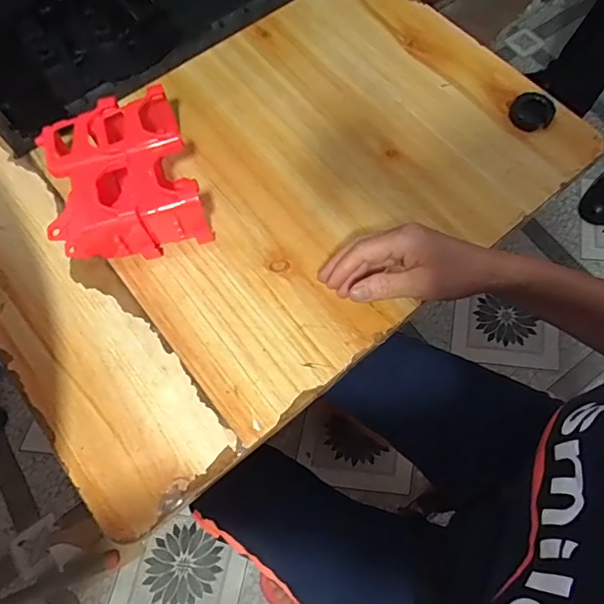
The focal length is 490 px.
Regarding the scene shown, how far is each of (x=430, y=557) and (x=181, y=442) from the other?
317 millimetres

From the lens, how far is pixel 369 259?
15.62 inches

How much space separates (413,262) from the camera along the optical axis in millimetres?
390

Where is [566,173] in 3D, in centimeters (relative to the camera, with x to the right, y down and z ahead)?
(29.3, -14.2, 53.9)

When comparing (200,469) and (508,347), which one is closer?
(200,469)

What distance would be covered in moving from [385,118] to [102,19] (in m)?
0.339

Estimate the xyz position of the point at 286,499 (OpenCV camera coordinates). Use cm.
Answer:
(-1.9, 23.0, 56.8)

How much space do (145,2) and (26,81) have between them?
0.158 metres

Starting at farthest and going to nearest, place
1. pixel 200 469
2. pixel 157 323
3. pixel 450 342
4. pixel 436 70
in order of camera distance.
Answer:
pixel 450 342 → pixel 436 70 → pixel 157 323 → pixel 200 469

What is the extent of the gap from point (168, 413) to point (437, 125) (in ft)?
1.407

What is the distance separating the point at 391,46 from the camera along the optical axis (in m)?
0.608

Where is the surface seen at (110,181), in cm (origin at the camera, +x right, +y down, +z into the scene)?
(-19.6, -12.4, 49.8)

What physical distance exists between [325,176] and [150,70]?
0.810 feet

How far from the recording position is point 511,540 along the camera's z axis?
0.538 metres

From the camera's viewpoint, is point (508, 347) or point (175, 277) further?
point (508, 347)

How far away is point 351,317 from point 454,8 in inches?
61.76

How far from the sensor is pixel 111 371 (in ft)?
1.508

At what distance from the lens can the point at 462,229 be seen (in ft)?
1.682

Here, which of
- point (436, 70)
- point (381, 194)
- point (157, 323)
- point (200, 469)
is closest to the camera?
point (200, 469)

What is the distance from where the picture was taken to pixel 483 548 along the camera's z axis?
541mm

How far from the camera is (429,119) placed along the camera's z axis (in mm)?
562

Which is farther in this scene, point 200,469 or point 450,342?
point 450,342

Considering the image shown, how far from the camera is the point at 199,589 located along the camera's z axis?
85.7 centimetres
